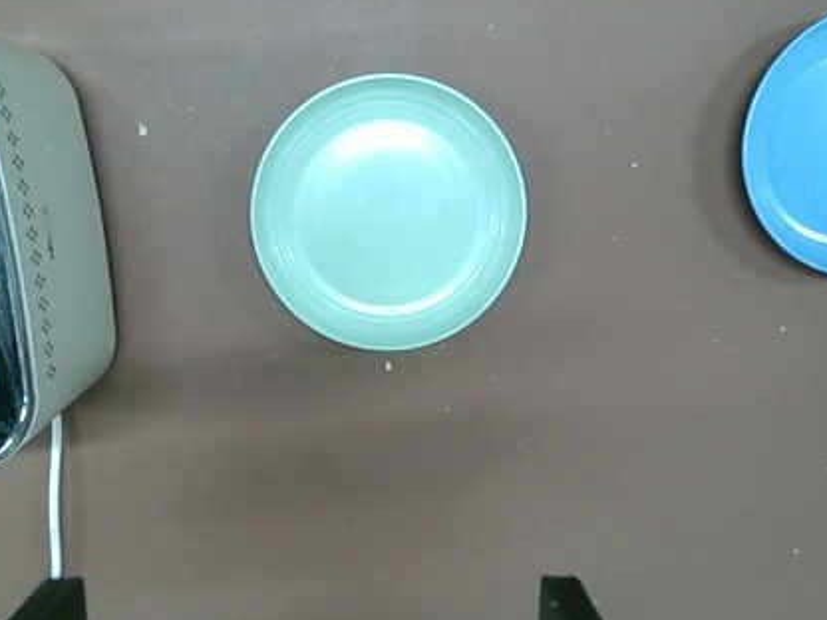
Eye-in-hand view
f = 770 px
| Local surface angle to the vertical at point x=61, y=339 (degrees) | 1 deg |
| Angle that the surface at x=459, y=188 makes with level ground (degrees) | 8 deg |
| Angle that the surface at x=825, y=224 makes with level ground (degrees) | 5 deg |
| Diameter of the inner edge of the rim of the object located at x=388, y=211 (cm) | 17.9 cm |
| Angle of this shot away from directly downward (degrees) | 12 deg |
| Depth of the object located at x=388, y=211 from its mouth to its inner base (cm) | 1.6 cm |
